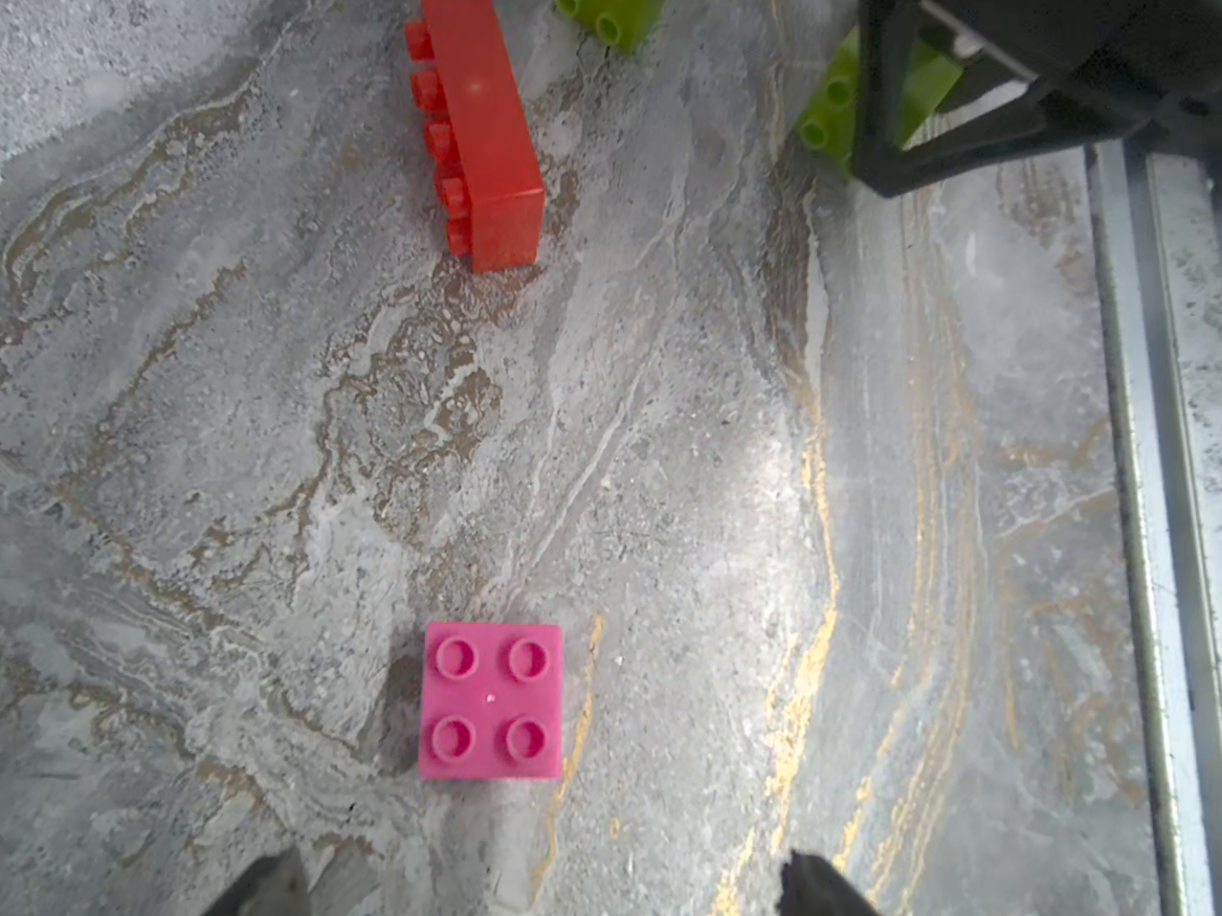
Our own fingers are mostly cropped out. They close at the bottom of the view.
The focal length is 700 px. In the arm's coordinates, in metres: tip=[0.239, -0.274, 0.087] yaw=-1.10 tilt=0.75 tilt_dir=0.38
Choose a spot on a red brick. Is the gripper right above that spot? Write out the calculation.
Red brick: pixel (483, 114)
Spot straight below the gripper: (519, 822)
Gap right in the picture ≈ -0.011 m
Gap up in the picture ≈ 0.157 m
Picture right, in the arm's axes = (cos(yaw), sin(yaw)) = (cos(-1.10), sin(-1.10)) = (0.454, -0.891)
Picture up, in the arm's axes = (-sin(yaw), cos(yaw)) = (0.891, 0.454)
Move = gap right × picture right + gap up × picture up = -0.011 × (0.454, -0.891) + 0.157 × (0.891, 0.454) = (0.135, 0.081) m
New position = tip + move = (0.239, -0.274) + (0.135, 0.081) = (0.374, -0.193) m
Distance to move = √(0.135² + 0.081²) = 0.157 m
Lined up (within 0.02 m)? 0.157 ≥ 0.02, so no
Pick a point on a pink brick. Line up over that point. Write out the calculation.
Pink brick: pixel (493, 704)
Spot straight below the gripper: (519, 822)
Gap right in the picture ≈ -0.007 m
Gap up in the picture ≈ 0.025 m
Picture right, in the arm's axes = (cos(yaw), sin(yaw)) = (cos(-1.10), sin(-1.10)) = (0.454, -0.891)
Picture up, in the arm's axes = (-sin(yaw), cos(yaw)) = (0.891, 0.454)
Move = gap right × picture right + gap up × picture up = -0.007 × (0.454, -0.891) + 0.025 × (0.891, 0.454) = (0.019, 0.018) m
New position = tip + move = (0.239, -0.274) + (0.019, 0.018) = (0.258, -0.256) m
Distance to move = √(0.019² + 0.018²) = 0.026 m
Already lined up (within 0.02 m)? 0.026 ≥ 0.02, so no
